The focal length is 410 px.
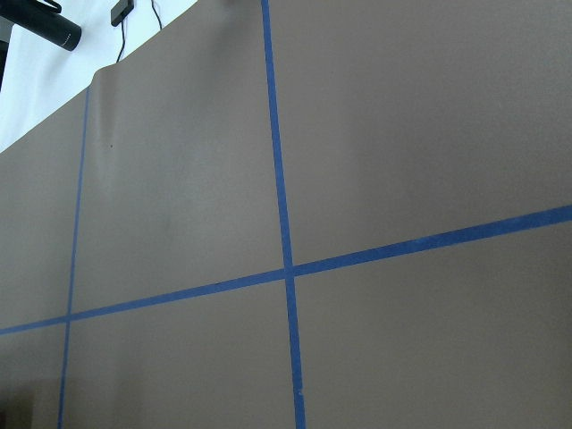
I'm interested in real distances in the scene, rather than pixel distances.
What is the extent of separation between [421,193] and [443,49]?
0.401 ft

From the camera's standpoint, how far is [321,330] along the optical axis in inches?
13.88

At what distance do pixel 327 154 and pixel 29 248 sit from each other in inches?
24.23

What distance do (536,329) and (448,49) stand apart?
0.730 feet

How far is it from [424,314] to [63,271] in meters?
0.56

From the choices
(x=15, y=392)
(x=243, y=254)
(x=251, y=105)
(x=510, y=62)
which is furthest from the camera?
(x=15, y=392)

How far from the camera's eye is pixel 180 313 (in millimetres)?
462

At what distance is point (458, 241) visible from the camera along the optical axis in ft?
0.99

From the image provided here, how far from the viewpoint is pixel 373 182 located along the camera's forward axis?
35.3 cm

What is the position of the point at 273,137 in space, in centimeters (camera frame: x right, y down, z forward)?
(-1.3, -8.0, 43.3)

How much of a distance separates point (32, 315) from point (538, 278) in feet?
2.35

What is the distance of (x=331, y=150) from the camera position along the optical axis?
38.6cm

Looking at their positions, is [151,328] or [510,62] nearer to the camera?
[510,62]

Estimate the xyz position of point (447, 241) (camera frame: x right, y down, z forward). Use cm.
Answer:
(11.9, 2.1, 30.6)

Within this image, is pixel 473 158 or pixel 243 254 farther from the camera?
pixel 243 254

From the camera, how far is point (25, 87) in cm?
121.3

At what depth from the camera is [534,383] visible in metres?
0.26

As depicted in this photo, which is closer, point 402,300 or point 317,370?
point 402,300

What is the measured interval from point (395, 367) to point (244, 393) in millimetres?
153

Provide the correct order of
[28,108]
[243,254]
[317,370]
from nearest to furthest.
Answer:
[317,370] < [243,254] < [28,108]

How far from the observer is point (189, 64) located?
551mm

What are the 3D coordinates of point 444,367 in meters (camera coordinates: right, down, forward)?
(0.111, 0.109, 0.289)

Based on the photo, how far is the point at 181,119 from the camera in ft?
1.76
